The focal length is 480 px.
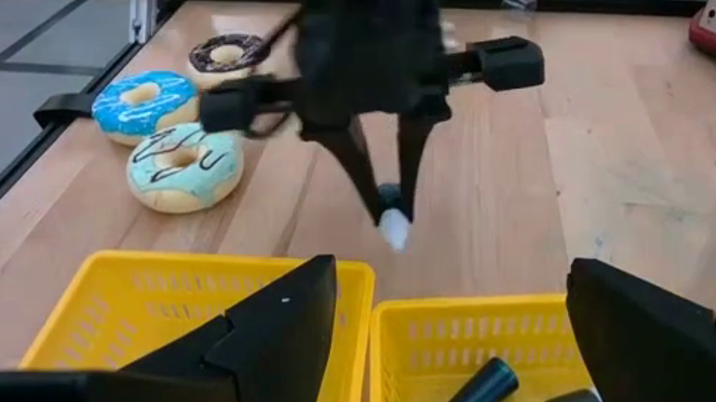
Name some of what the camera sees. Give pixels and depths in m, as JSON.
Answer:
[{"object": "bottle", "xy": [394, 225], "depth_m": 0.287}]

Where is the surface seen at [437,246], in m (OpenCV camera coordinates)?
(0.054, 0.031, 0.322)

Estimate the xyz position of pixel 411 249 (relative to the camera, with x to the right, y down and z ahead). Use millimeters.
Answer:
(37, 32, 322)

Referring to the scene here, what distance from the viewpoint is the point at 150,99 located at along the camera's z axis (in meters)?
0.417

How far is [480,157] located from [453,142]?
27mm

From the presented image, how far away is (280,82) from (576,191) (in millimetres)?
229

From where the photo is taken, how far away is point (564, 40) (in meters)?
0.495

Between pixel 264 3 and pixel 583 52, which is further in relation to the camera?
pixel 264 3

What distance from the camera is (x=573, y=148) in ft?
1.237

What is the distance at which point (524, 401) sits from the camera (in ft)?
0.799

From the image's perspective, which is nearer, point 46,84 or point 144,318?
point 144,318

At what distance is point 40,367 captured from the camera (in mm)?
231

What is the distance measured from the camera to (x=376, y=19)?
18.7 cm

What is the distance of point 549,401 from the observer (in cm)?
23.2

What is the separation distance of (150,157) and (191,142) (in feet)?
0.099

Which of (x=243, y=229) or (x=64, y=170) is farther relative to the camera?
(x=64, y=170)

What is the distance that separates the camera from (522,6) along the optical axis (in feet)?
1.758

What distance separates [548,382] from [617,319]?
19.3cm
